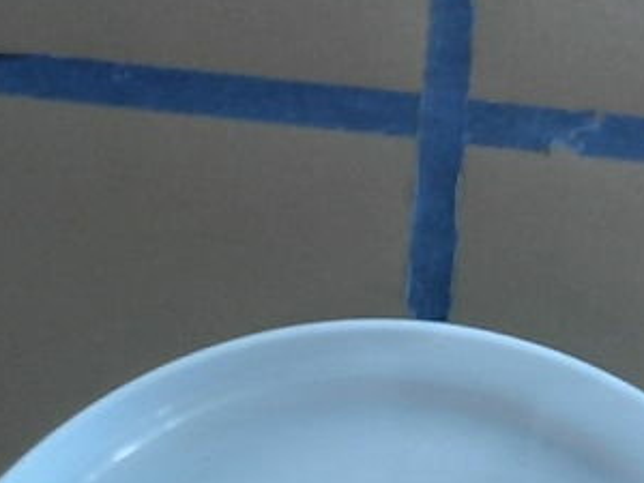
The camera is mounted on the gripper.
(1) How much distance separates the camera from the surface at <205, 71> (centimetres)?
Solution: 21.1 centimetres
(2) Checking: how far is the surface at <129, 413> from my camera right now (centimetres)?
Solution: 18.5 centimetres
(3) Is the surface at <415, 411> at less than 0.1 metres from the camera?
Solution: Nope
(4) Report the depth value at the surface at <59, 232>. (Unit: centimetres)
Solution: 20.7 centimetres
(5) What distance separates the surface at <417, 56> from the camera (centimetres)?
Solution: 21.2 centimetres
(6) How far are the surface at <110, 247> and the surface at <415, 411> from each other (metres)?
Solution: 0.071 metres
